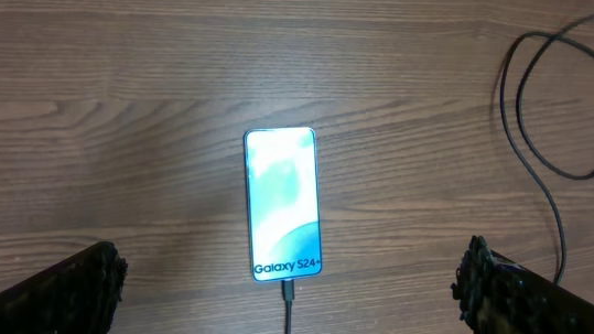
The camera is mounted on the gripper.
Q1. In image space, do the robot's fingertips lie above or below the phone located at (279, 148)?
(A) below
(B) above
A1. (A)

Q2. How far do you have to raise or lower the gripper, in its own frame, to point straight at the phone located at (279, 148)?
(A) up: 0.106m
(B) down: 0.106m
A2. (B)

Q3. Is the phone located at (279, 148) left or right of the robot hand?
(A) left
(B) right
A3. (A)

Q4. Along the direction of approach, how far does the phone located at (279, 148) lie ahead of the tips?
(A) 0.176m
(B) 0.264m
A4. (B)

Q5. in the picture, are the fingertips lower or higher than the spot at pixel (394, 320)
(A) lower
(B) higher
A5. (B)

